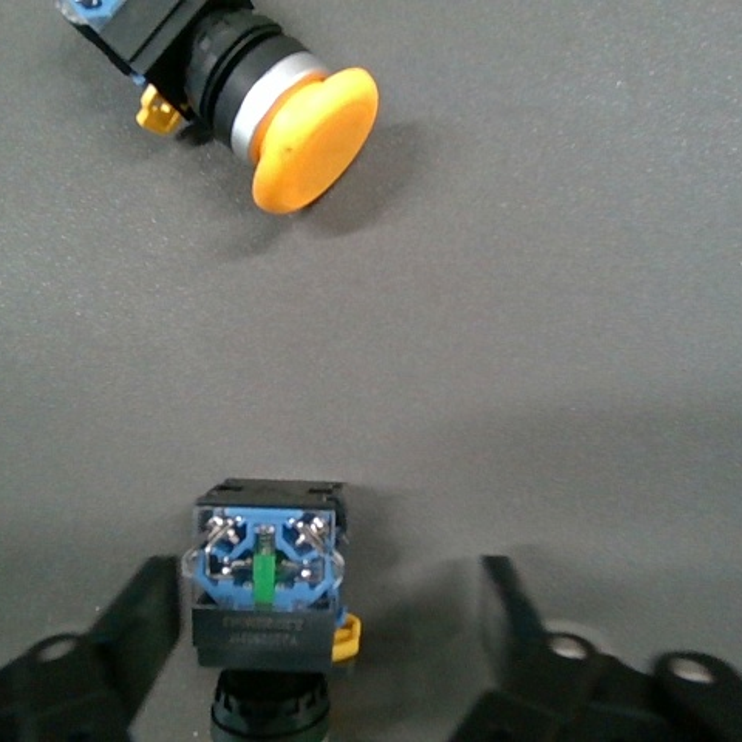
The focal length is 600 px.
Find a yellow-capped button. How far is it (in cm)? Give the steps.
Location: (316, 132)
Opposite edges: (253, 196), (371, 78)
Apparent size = √((371 - 253)² + (196 - 78)²) = 167 px
Physical size ≈ 3.6 cm
Distance = focal length × physical size / apparent size = 600 × 3.6 / 167 = 12.9 cm
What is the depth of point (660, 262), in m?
0.155
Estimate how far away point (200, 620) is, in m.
0.133
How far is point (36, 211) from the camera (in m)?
0.161
